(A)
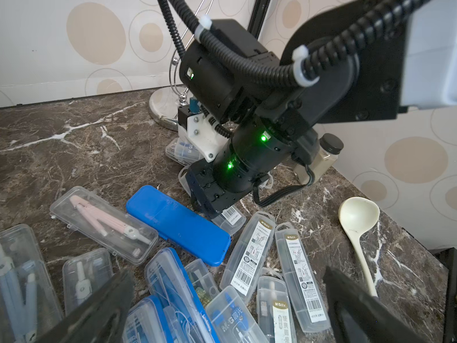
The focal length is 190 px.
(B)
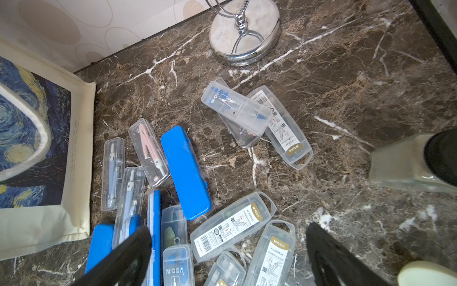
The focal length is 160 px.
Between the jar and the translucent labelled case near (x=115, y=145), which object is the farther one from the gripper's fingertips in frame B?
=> translucent labelled case
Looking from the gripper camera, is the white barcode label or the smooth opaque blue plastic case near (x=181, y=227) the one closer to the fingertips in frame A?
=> smooth opaque blue plastic case
